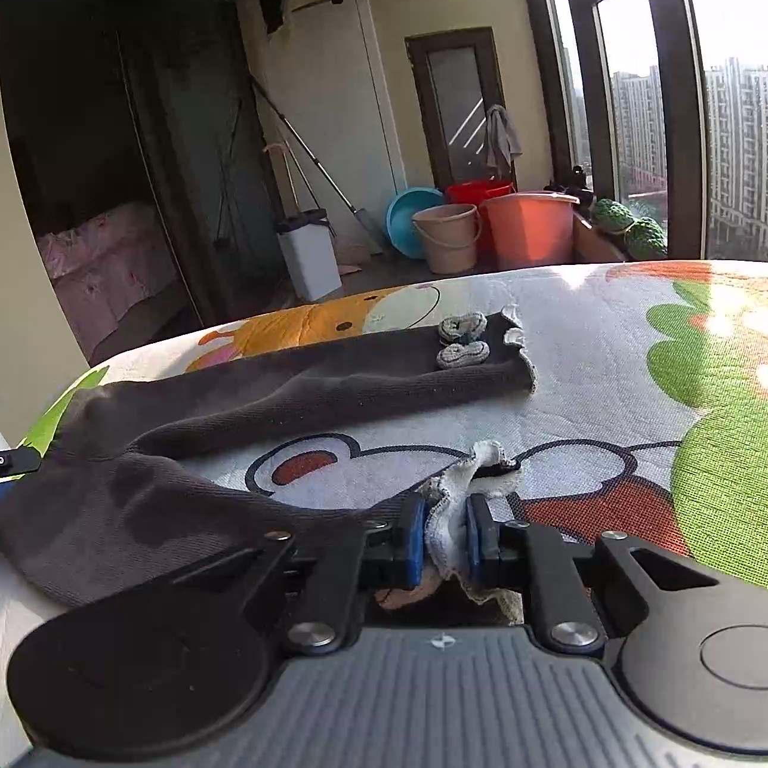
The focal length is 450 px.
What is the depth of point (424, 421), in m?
0.26
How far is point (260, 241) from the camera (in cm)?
208.1
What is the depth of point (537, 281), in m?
0.37
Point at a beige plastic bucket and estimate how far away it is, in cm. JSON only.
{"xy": [447, 236], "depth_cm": 175.2}
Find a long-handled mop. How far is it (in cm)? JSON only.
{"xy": [312, 159], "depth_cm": 192.7}
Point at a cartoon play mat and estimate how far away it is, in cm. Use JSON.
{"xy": [736, 410], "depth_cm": 21.0}
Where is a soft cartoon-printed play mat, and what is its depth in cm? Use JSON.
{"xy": [736, 470], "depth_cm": 18.3}
